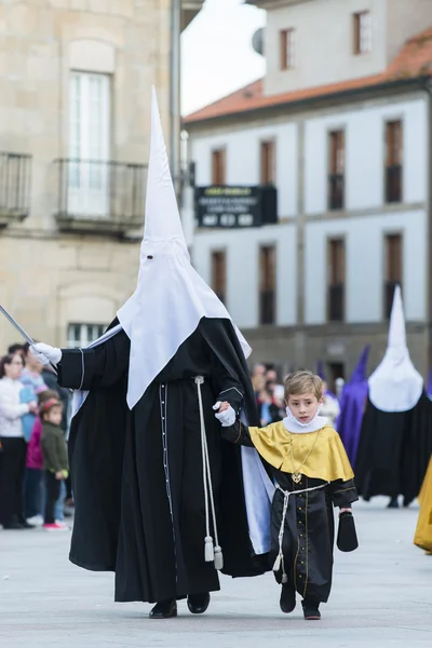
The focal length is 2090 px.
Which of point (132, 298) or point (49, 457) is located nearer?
point (132, 298)

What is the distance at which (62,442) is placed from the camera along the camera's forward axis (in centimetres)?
1939

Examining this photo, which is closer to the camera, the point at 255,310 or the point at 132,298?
the point at 132,298

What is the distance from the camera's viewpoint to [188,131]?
63438 mm

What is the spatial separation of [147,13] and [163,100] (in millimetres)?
1343

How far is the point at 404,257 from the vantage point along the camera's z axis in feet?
185

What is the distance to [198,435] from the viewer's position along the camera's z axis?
10.8m

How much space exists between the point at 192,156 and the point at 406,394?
40.0 m

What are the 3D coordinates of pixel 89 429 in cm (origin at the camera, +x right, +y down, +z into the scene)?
(-67, 56, 1102)

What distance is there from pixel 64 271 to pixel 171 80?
342 cm

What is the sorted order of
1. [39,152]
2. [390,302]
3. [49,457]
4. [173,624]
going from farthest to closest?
1. [390,302]
2. [39,152]
3. [49,457]
4. [173,624]

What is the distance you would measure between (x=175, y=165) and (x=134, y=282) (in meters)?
2.10

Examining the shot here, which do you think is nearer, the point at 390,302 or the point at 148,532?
the point at 148,532

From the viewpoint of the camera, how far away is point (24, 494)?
20.3m

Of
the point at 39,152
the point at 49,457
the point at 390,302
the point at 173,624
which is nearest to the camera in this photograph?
the point at 173,624

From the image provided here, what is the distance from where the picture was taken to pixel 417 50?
5678cm

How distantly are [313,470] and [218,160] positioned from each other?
172ft

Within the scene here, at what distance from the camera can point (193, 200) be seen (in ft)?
108

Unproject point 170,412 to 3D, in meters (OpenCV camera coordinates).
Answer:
(-0.24, 0.46, 10.83)

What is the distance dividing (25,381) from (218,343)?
938 centimetres

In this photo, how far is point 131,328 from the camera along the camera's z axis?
431 inches

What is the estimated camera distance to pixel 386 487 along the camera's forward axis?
78.5 ft

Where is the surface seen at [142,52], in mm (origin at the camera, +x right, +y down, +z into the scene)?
(-1122, -4118, 31641)
